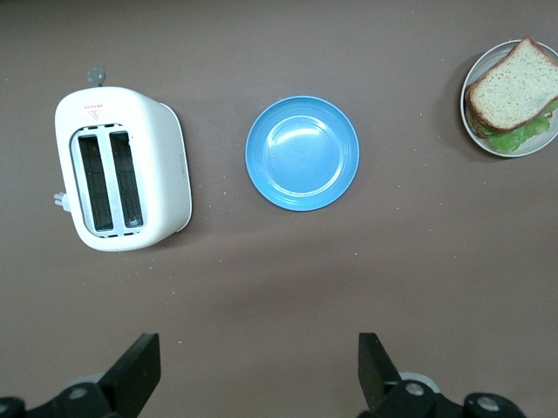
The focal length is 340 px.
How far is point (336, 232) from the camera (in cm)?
63.5
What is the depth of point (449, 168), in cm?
62.5
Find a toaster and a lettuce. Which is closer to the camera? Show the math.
Toaster: at (126, 198), depth ~ 47.4 cm
Lettuce: at (508, 141), depth ~ 58.3 cm
Compare the depths: 47.4 < 58.3
Closer: toaster
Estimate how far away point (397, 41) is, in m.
0.592
